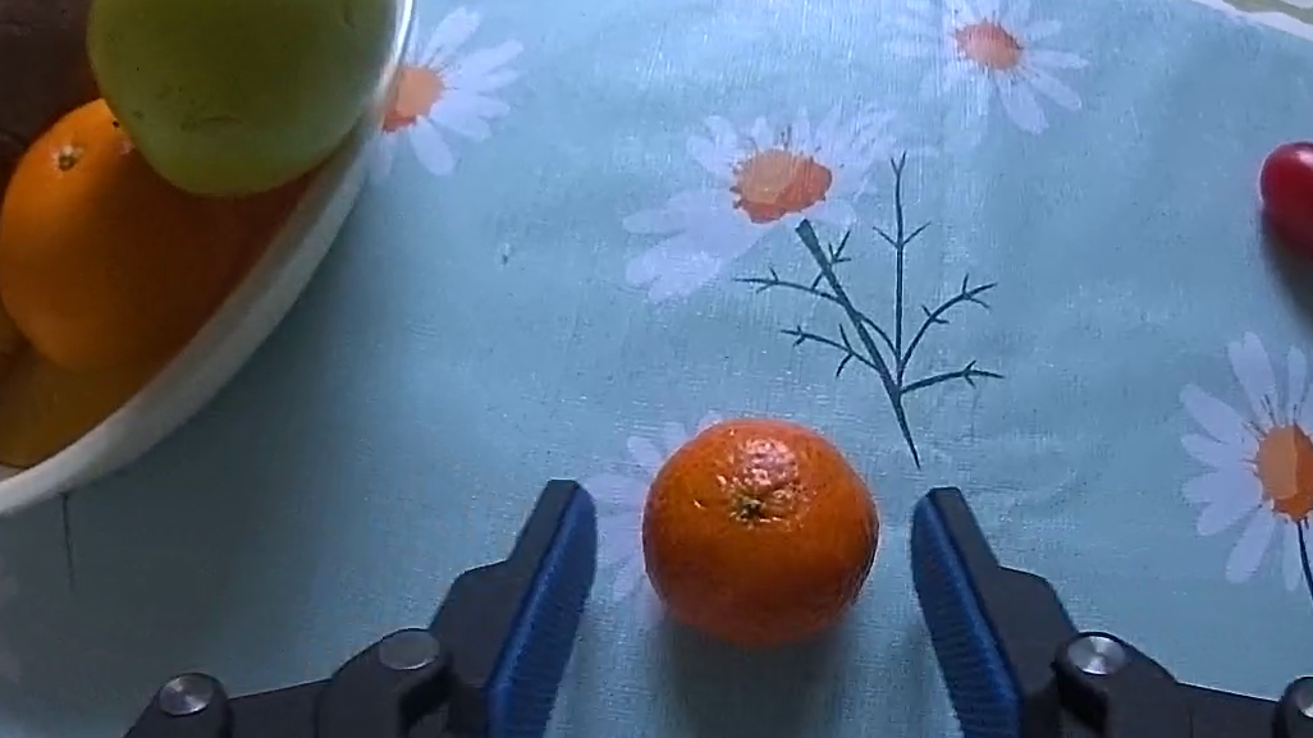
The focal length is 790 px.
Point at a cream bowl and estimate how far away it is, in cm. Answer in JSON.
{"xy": [275, 299], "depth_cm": 12.2}
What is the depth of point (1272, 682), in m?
0.12
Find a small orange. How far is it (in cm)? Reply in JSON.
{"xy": [758, 549], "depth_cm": 10.5}
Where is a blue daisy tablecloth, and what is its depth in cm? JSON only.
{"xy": [1018, 95], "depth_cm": 18.9}
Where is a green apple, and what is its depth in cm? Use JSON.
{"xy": [238, 30], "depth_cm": 9.0}
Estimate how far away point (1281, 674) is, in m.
0.12
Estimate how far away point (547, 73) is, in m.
0.18
